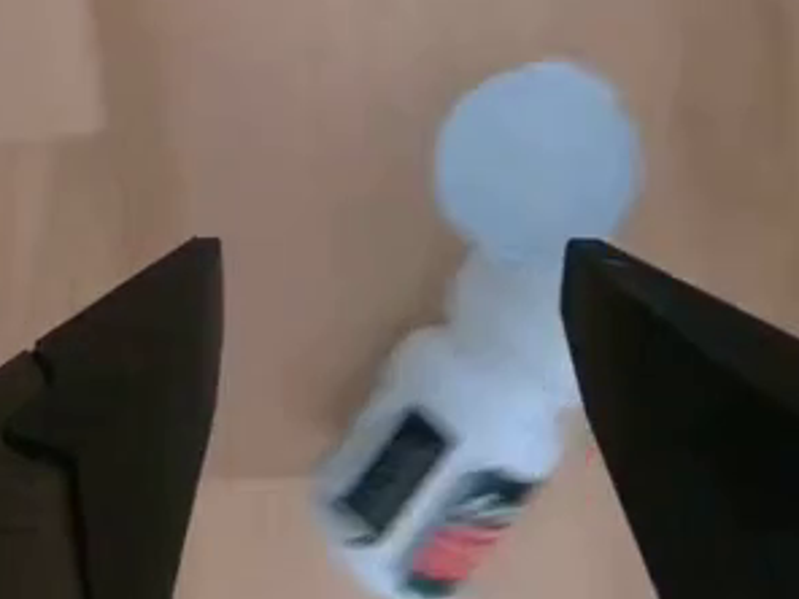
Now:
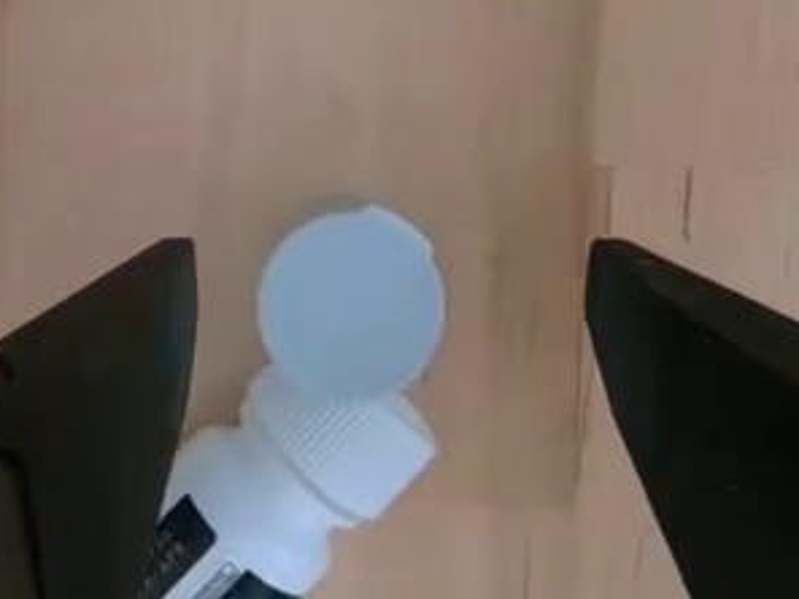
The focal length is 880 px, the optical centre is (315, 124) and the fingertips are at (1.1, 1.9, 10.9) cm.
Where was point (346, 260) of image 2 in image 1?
[524, 117]
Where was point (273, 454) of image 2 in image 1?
[494, 344]
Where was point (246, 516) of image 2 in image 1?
[478, 412]
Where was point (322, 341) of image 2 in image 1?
[516, 207]
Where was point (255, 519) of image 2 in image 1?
[486, 414]
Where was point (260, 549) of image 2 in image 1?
[495, 443]
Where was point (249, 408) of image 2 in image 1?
[457, 303]
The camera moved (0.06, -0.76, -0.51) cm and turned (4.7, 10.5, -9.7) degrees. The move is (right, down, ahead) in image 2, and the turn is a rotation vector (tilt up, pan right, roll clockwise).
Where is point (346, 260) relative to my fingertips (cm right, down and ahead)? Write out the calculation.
Match in image 1: (524, 117)
Lens distortion: small
With the camera's turn undone = (524, 117) rotated by (-4.7, -10.5, 9.7) degrees = (352, 210)
Shift in y = 210 - 260 = -50 px
Pixels from centre = 210 - 124 = 86 px
Depth = (focal length * move down - pixels from centre * move ahead) / shift = (880 * (-0.76) - 86 * (-0.51)) / (-50) = (-668.8 - (-43.86)) / (-50) = -624.94 / (-50) = 12.5 cm
Right of the camera = (x - centre x) * depth / focal length = (346 - 315) * 12.5 / 880 = 0.4 cm
Down from the camera = (y - centre y) * depth / focal length = (260 - 124) * 12.5 / 880 = 1.9 cm
From the fingertips = (right, down, depth) - fingertips = (0.4, 1.9, 12.5) - (1.1, 1.9, 10.9) = (-0.7, 0.0, 1.6) cm
Between the fingers? maybe
